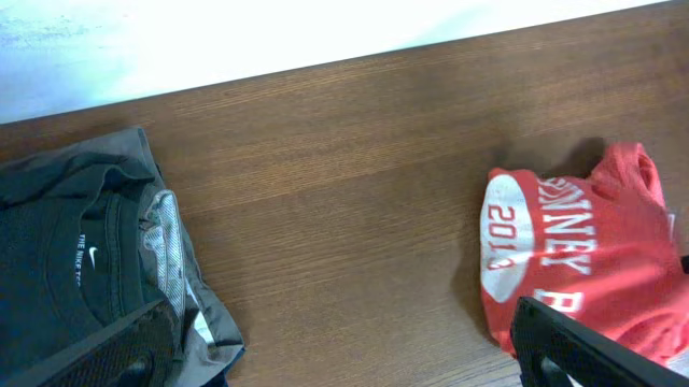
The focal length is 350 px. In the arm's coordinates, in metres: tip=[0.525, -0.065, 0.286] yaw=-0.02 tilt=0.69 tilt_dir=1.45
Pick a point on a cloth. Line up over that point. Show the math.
Cloth: at (579, 248)
Where the gripper would land: (320, 284)
Gap right in the image ≈ 0.262 m
Gap up in the image ≈ 0.039 m
Image right, in the arm's axes = (cos(yaw), sin(yaw)) = (cos(-0.02), sin(-0.02)) = (1.000, -0.020)
Image up, in the arm's axes = (-sin(yaw), cos(yaw)) = (0.020, 1.000)
Move = gap right * image right + gap up * image up = 0.262 * (1.000, -0.020) + 0.039 * (0.020, 1.000) = (0.263, 0.034) m
Target = tip + move = (0.525, -0.065) + (0.263, 0.034) = (0.788, -0.031) m
Length of the move = sqrt(0.263^2 + 0.034^2) = 0.265 m
Lined up already (within 0.02 m)? 0.265 >= 0.02, so no
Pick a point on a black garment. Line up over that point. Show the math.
Black garment: at (72, 285)
Where the gripper would land: (320, 284)
Gap right in the image ≈ -0.207 m
Gap up in the image ≈ -0.001 m
Image right, in the arm's axes = (cos(yaw), sin(yaw)) = (cos(-0.02), sin(-0.02)) = (1.000, -0.020)
Image up, in the arm's axes = (-sin(yaw), cos(yaw)) = (0.020, 1.000)
Move = gap right * image right + gap up * image up = -0.207 * (1.000, -0.020) + (-0.001) * (0.020, 1.000) = (-0.207, 0.003) m
Target = tip + move = (0.525, -0.065) + (-0.207, 0.003) = (0.318, -0.062) m
Length of the move = sqrt((-0.207)^2 + 0.003^2) = 0.207 m
Lined up already (within 0.02 m)? 0.207 >= 0.02, so no
